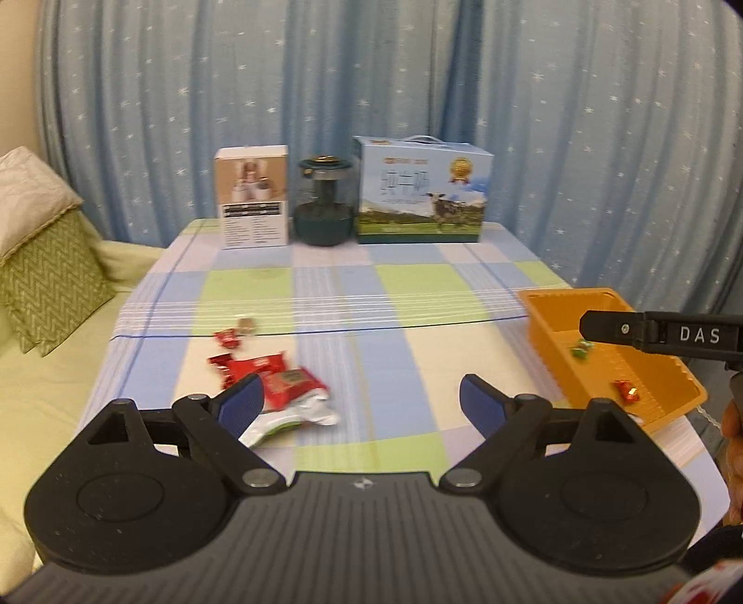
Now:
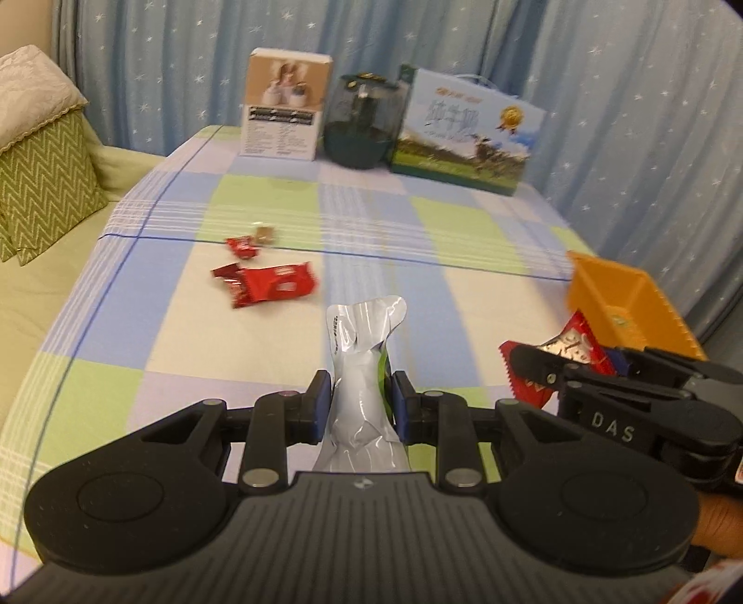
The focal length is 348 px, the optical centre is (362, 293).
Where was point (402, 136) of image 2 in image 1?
[362, 209]
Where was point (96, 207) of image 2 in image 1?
[105, 299]
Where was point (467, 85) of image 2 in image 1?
[413, 148]
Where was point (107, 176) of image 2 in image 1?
[111, 269]
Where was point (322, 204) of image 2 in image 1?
[295, 288]
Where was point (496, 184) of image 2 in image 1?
[460, 233]
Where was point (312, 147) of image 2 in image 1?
[284, 233]
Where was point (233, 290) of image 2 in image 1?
[224, 374]
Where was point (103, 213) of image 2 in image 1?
[111, 304]
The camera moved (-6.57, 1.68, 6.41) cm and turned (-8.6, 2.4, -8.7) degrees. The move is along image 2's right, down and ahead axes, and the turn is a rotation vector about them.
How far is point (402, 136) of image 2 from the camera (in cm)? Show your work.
Same point in image 1: (362, 209)
Lens distortion: too large to triangulate
Depth by eye: about 56.4 cm
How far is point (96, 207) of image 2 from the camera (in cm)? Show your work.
Same point in image 1: (105, 299)
Lens distortion: too large to triangulate
Depth by eye: about 85.0 cm
